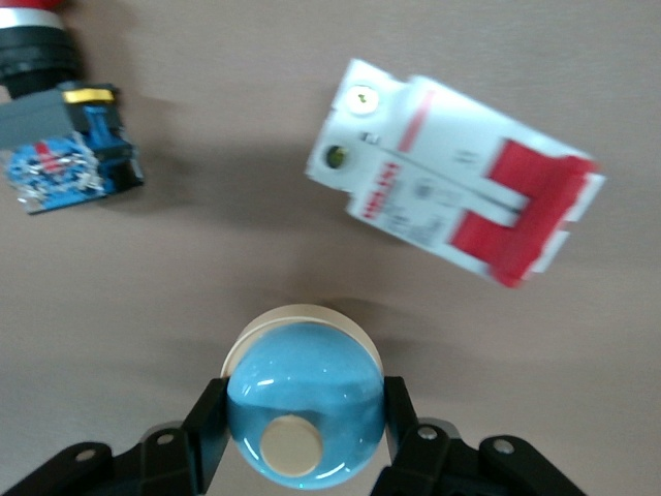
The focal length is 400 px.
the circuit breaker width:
1.4 inches
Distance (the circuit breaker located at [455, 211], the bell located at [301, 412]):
3.1 inches
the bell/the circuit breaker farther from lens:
the bell
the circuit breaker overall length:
2.6 inches
